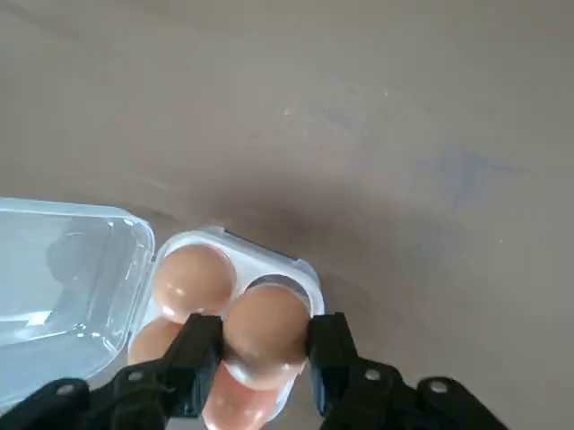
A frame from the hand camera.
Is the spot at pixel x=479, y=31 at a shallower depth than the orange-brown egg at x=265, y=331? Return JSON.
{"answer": false}
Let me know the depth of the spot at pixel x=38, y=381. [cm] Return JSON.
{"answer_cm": 17.9}
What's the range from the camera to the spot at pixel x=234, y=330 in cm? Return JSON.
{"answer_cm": 13.1}
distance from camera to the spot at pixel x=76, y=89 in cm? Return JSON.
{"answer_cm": 22.5}
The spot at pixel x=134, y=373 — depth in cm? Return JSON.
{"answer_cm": 9.9}
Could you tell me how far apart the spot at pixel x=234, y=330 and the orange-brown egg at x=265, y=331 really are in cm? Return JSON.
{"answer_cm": 1.2}
